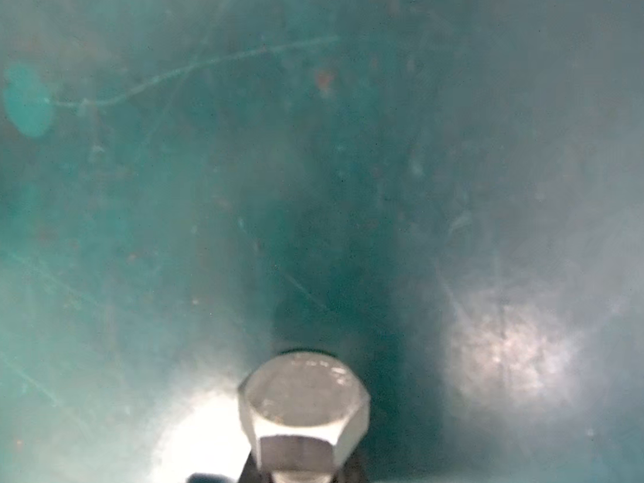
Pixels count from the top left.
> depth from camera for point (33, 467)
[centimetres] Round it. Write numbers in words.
Ten centimetres
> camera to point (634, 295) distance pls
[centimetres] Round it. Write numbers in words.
Nine centimetres
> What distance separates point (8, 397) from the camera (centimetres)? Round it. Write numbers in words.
Ten centimetres
